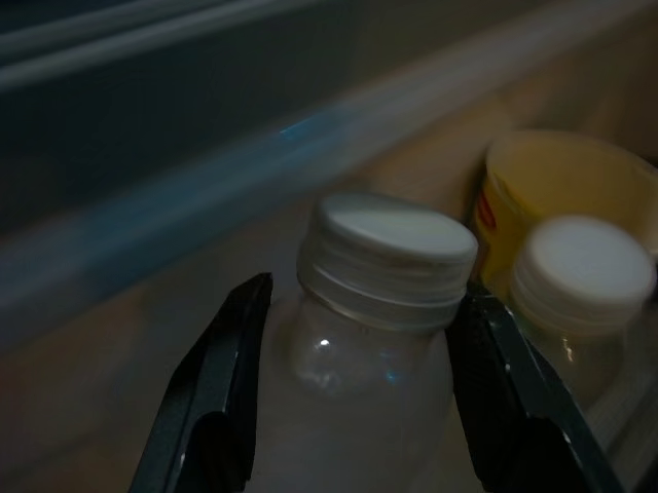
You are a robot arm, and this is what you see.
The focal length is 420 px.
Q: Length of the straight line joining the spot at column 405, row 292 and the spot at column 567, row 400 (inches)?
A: 1.2 inches
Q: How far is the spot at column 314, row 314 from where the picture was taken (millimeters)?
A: 88 millimeters
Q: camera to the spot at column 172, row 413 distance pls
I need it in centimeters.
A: 6.5 centimeters
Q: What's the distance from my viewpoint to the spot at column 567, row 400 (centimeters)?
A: 6.6 centimeters
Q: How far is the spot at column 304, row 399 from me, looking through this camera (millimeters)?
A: 93 millimeters
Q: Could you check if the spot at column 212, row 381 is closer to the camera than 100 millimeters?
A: yes
